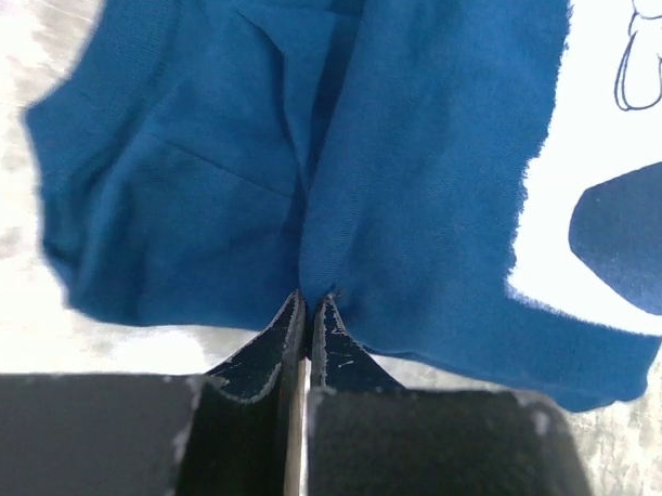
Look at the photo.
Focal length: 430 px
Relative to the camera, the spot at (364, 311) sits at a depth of 0.154 metres.
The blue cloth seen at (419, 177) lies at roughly 0.151 metres from the camera.
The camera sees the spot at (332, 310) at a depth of 0.127 metres.
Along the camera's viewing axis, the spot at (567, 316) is 0.163 metres out.
